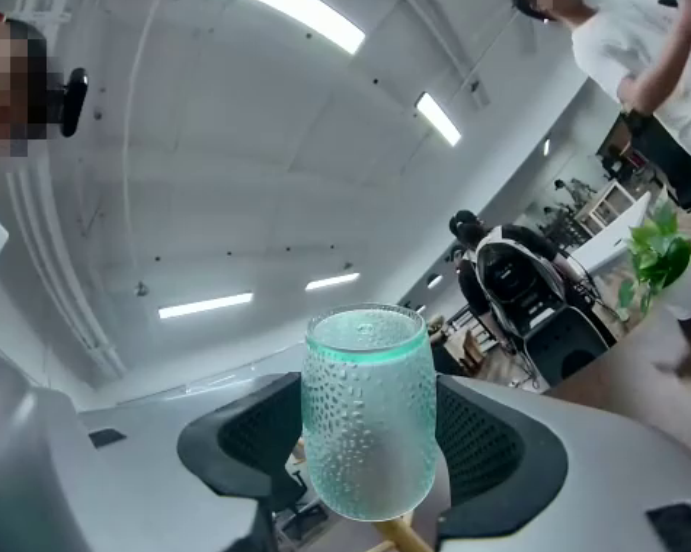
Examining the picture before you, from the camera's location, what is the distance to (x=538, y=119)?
249.2 cm

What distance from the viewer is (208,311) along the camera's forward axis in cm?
356.8

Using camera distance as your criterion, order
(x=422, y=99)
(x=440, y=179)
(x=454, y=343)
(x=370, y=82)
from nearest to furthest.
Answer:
(x=422, y=99)
(x=370, y=82)
(x=454, y=343)
(x=440, y=179)

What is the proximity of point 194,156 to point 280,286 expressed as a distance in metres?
2.994

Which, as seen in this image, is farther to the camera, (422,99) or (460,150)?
(460,150)

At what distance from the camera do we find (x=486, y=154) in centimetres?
327.8

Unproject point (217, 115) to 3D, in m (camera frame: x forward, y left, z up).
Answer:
(1.771, 1.329, 1.580)

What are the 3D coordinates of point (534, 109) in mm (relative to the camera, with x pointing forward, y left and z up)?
(2483, -3324, 3026)

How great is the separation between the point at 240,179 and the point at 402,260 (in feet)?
11.708

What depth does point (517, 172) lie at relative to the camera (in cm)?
305.7

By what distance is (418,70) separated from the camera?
2.225 metres

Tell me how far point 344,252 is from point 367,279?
998 millimetres

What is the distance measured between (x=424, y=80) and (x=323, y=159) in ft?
6.245

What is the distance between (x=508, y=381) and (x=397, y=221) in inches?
146.53

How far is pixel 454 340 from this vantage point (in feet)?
10.647

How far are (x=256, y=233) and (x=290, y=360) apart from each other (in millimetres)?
2247

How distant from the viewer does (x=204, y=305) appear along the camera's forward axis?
256.6 cm

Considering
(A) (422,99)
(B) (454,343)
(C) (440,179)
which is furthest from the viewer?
(C) (440,179)

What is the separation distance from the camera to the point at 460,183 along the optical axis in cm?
370.7

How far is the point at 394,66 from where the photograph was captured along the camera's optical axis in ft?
6.835

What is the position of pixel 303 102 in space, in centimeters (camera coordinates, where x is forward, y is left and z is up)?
(208.9, 52.6, 195.2)

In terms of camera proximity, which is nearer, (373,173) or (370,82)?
(370,82)

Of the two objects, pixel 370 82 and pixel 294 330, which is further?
pixel 294 330
